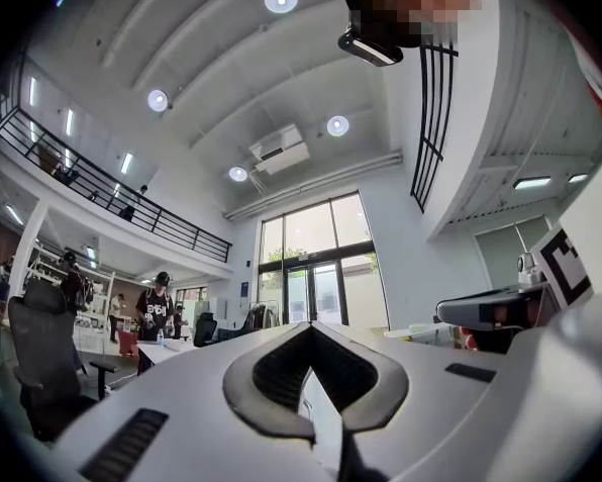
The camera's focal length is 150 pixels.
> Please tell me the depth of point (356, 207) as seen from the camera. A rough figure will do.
approx. 4.43 m
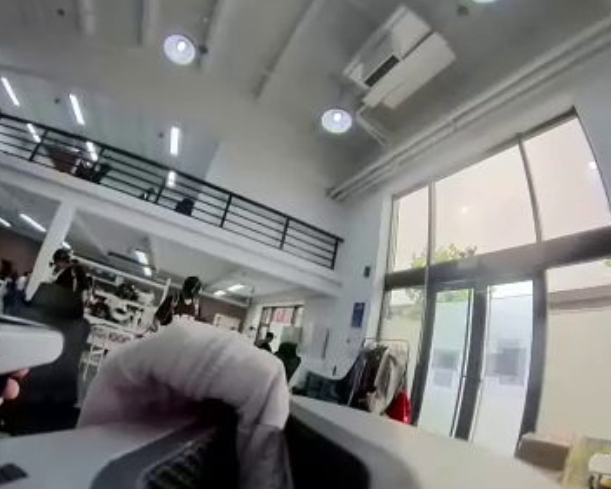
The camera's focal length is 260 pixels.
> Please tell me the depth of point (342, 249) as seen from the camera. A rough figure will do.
approx. 6.06 m
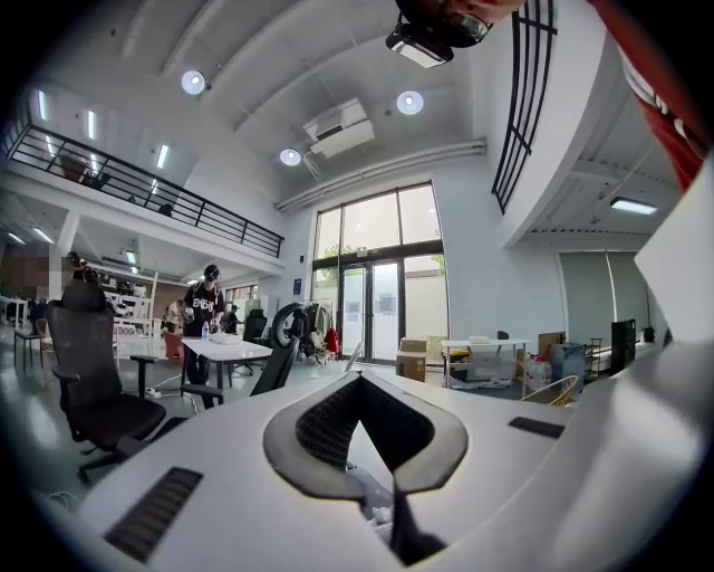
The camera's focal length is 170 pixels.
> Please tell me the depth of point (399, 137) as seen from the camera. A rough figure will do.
approx. 3.83 m
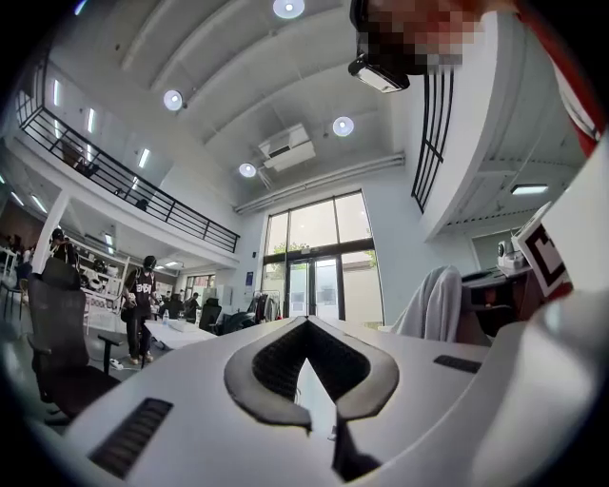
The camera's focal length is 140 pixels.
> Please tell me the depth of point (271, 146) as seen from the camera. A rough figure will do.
approx. 3.58 m
